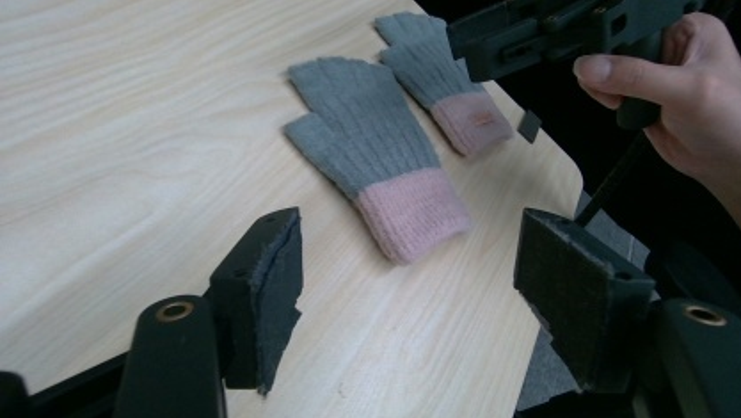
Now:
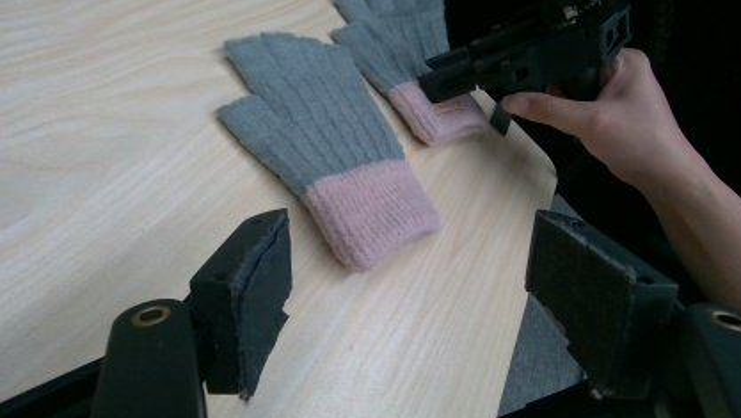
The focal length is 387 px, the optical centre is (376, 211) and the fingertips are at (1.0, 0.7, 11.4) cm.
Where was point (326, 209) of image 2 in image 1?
[375, 211]
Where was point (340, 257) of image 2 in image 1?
[386, 252]
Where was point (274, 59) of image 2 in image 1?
[328, 80]
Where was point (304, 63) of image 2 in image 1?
[354, 82]
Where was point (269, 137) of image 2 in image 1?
[326, 150]
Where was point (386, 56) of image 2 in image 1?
[427, 74]
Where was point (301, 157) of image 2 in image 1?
[353, 166]
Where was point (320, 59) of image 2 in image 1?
[367, 79]
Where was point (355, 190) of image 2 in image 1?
[399, 195]
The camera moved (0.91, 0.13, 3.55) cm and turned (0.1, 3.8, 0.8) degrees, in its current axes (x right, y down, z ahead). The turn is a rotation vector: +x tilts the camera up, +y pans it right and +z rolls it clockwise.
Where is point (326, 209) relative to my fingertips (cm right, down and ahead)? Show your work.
Match in image 1: (375, 211)
Lens distortion: small
With the camera's turn undone = (375, 211) rotated by (-0.1, -3.8, -0.8) degrees = (349, 212)
Disparity in x = 349 - 326 = 23 px
Pixels from centre = 349 - 376 = -27 px
Depth = (focal length × move right - pixels from centre × move ahead) / disparity = (387 × 0.91 - (-27) × 3.55) / 23 = (352.17 - (-95.85)) / 23 = 448.02 / 23 = 19.5 cm
Right of the camera = (x - centre x) × depth / focal length = (326 - 376) × 19.5 / 387 = -2.5 cm
Down from the camera = (y - centre y) × depth / focal length = (209 - 211) × 19.5 / 387 = -0.1 cm
Offset = (right, down, depth) - fingertips = (-2.5, -0.1, 19.5) - (1.0, 0.7, 11.4) = (-3.5, -0.8, 8.1) cm
Would closing now pinch that exact spot? no
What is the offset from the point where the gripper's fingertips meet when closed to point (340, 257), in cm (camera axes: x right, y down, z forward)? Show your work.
Match in image 1: (386, 252)
Lens distortion: small
With the camera's turn undone = (386, 252) rotated by (-0.1, -3.8, -0.8) degrees = (361, 253)
Disparity in x = 361 - 340 = 21 px
Pixels from centre = 361 - 376 = -15 px
Depth = (focal length × move right - pixels from centre × move ahead) / disparity = (387 × 0.91 - (-15) × 3.55) / 21 = (352.17 - (-53.25)) / 21 = 405.42 / 21 = 19.3 cm
Right of the camera = (x - centre x) × depth / focal length = (340 - 376) × 19.3 / 387 = -1.8 cm
Down from the camera = (y - centre y) × depth / focal length = (257 - 211) × 19.3 / 387 = 2.3 cm
Offset = (right, down, depth) - fingertips = (-1.8, 2.3, 19.3) - (1.0, 0.7, 11.4) = (-2.8, 1.6, 7.9) cm
Would closing now pinch that exact spot? no
